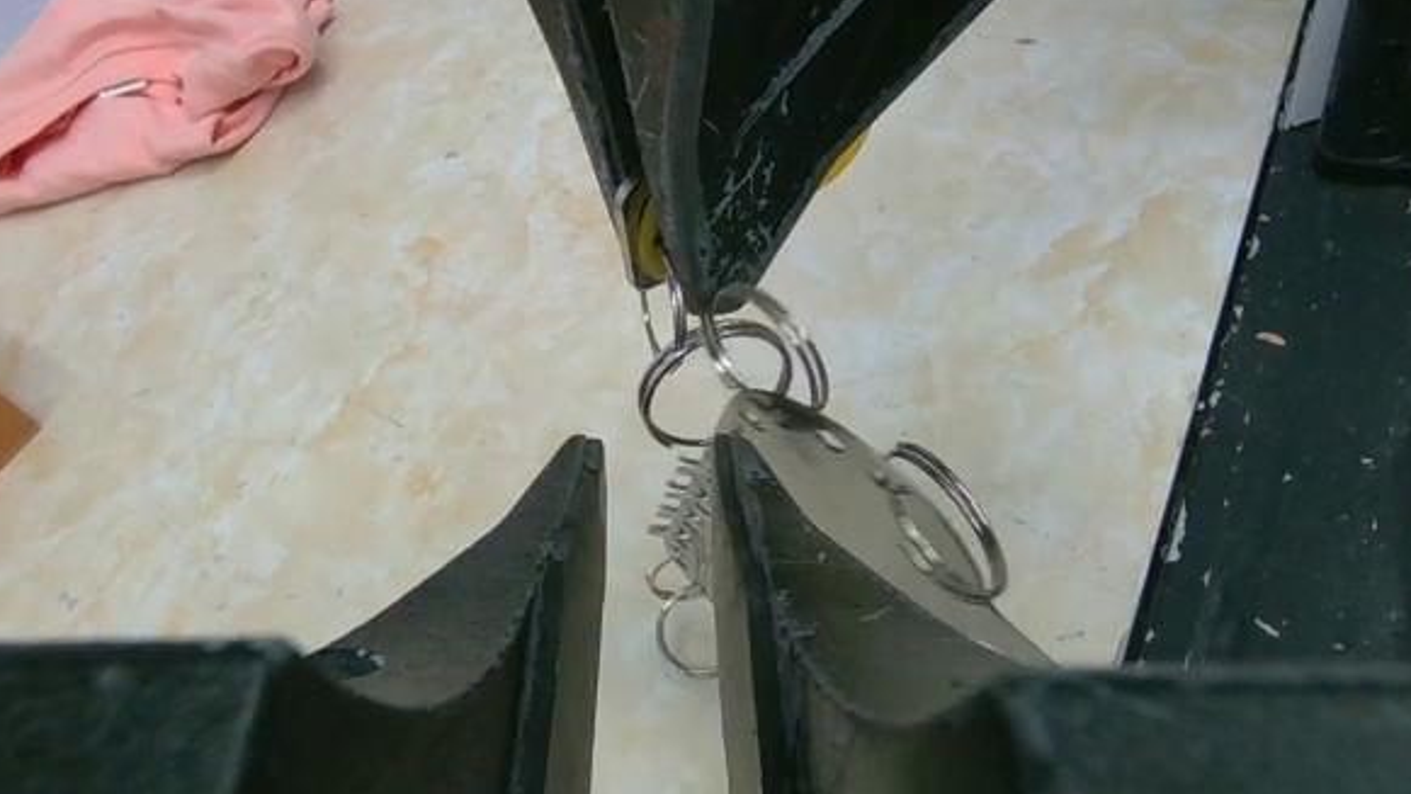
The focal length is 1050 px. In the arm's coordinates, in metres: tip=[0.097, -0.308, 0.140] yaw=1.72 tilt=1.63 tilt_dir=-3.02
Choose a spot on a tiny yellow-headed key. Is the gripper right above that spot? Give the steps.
Tiny yellow-headed key: pixel (647, 241)
Spot straight below the gripper: (835, 788)
Gap right in the picture ≈ 0.006 m, after correcting for the viewing angle (in raw pixels, the point is left of the landing spot)
Gap up in the picture ≈ 0.019 m
Picture right, in the arm's axes = (cos(yaw), sin(yaw)) = (cos(1.72), sin(1.72)) = (-0.149, 0.989)
Picture up, in the arm's axes = (-sin(yaw), cos(yaw)) = (-0.989, -0.149)
Move = gap right * picture right + gap up * picture up = 0.006 * (-0.149, 0.989) + 0.019 * (-0.989, -0.149) = (-0.020, 0.003) m
Goal = tip + move = (0.097, -0.308) + (-0.020, 0.003) = (0.077, -0.305) m
Distance to move = sqrt((-0.020)^2 + 0.003^2) = 0.02022 m
Lined up (within 0.02 m)? 0.02022 >= 0.02, so no
